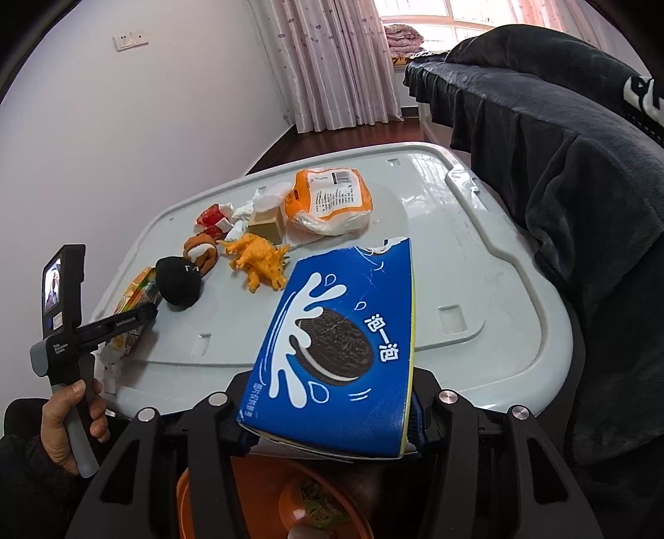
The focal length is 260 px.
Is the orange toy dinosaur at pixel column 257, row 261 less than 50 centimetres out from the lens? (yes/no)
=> Yes.
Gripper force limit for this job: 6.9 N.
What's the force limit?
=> 6.9 N
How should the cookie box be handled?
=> Grip it gently by its sides so the thin cardboard isn't crushed.
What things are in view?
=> Blue box, orange dinosaur, white-and-orange packet, small brown box, table, bed, curtains, orange bin
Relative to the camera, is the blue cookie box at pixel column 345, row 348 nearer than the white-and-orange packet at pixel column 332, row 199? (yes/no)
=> Yes.
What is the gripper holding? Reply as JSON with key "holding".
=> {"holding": "blue cookie box"}
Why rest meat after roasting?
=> Resting lets the juices settle back through the meat, so less is lost when it is cut.
